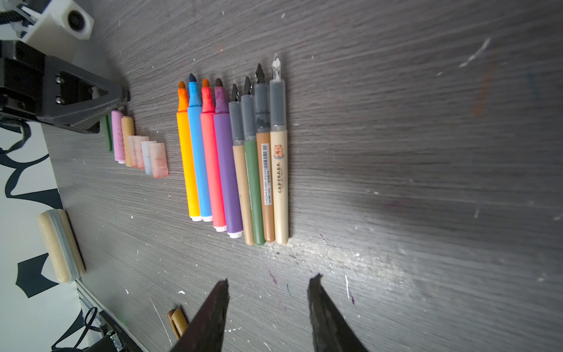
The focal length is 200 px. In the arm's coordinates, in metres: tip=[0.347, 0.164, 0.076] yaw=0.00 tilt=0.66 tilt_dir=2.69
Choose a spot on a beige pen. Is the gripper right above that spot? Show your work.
Beige pen: at (278, 135)
Where the gripper would land: (315, 238)
Offset right in the image ≈ -0.024 m
Offset up in the image ≈ 0.069 m
Image right, in the arm's axes = (cos(yaw), sin(yaw)) = (cos(0.00), sin(0.00)) = (1.000, 0.000)
Image up, in the arm's axes = (-sin(yaw), cos(yaw)) = (0.000, 1.000)
Move = offset right × image right + offset up × image up = -0.024 × (1.000, 0.000) + 0.069 × (0.000, 1.000) = (-0.024, 0.069) m
Target = tip + move = (0.347, 0.164) + (-0.024, 0.069) = (0.323, 0.233) m
Distance to move = √((-0.024)² + 0.069²) = 0.073 m
Lined up (within 0.02 m)? 0.073 ≥ 0.02, so no
